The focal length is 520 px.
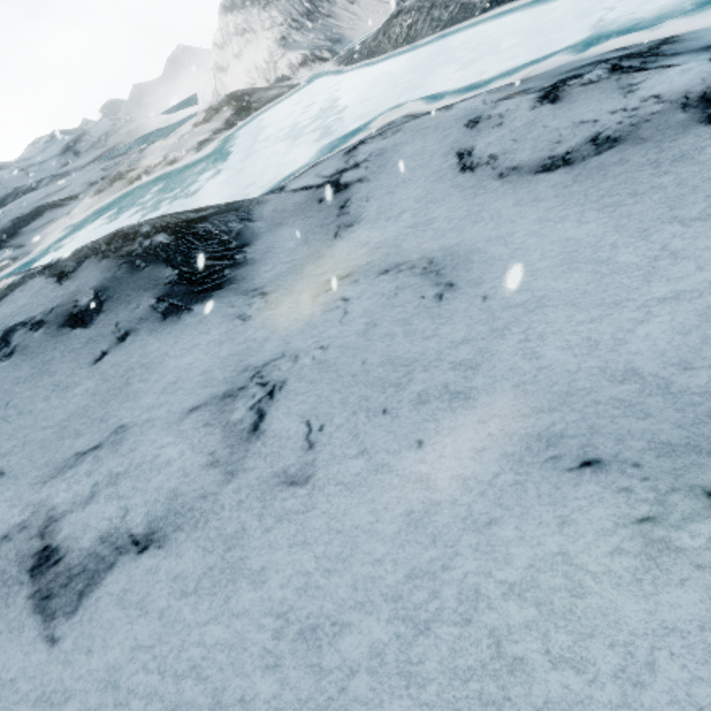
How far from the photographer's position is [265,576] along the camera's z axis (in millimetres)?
2412

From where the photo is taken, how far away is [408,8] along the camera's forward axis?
15.0 metres

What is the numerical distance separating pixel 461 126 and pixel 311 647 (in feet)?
18.8

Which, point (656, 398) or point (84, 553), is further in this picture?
point (84, 553)

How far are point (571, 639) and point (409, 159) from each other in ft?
18.2

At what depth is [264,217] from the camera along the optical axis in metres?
7.05

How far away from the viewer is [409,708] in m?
1.72

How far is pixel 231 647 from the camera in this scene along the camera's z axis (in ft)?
7.28

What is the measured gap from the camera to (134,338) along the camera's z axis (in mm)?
5163

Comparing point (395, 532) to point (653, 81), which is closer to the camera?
point (395, 532)

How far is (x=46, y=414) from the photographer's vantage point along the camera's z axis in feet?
15.3

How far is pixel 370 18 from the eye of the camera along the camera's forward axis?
22.6 meters

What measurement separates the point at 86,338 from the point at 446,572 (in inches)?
189

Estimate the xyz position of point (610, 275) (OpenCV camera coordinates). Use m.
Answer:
(1.55, -0.49, 3.07)

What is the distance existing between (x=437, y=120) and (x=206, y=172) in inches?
364

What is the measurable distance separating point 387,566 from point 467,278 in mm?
2186

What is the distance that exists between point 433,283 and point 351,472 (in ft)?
5.61

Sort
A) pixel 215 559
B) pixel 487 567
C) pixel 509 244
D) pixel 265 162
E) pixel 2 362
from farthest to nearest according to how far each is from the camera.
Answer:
pixel 265 162 → pixel 2 362 → pixel 509 244 → pixel 215 559 → pixel 487 567

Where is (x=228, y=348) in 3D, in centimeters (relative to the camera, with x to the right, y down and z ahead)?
(-103, -6, 429)

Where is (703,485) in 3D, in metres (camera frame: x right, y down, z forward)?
(1.28, 0.48, 1.84)

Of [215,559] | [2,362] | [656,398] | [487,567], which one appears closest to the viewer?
[487,567]

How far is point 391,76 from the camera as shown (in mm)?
13530
